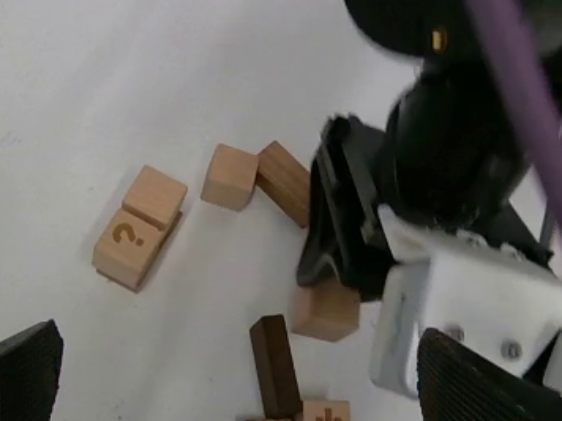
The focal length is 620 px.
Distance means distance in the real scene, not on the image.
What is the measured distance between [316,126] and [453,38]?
0.324 m

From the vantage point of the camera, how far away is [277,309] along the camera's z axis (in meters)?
0.406

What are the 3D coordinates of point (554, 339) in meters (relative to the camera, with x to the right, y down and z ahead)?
(0.082, 0.039, 0.185)

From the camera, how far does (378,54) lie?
1.758ft

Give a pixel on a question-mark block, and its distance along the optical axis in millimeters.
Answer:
(131,246), 347 millimeters

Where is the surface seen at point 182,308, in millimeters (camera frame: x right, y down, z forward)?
(-63, 62, 386)

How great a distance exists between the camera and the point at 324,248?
292mm

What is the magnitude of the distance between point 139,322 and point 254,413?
3.57 inches

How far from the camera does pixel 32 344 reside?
0.423 feet

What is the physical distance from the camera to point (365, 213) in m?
0.234

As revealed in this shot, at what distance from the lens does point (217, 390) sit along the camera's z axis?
14.58 inches

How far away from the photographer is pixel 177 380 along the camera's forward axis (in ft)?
1.200

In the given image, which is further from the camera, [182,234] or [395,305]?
[182,234]

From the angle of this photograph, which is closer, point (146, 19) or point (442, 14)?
point (442, 14)

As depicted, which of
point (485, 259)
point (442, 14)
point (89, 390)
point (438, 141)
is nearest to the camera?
point (442, 14)

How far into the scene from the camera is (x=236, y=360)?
1.257 feet

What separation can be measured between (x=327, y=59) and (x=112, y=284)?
260mm

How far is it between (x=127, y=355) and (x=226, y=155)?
145 millimetres
